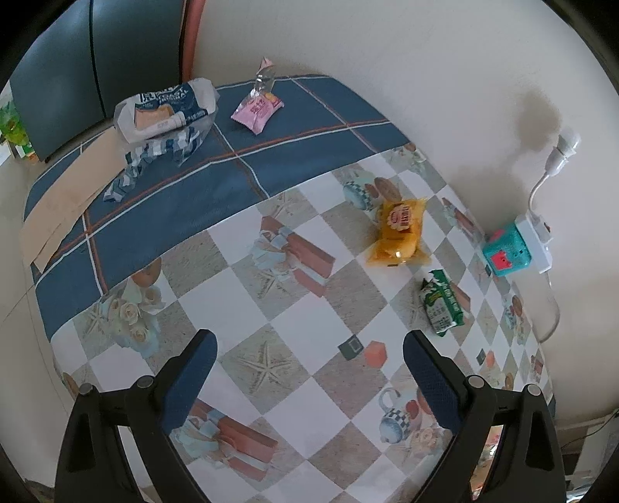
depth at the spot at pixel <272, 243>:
10in
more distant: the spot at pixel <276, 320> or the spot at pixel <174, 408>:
The spot at pixel <276, 320>
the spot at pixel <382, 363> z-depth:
9in
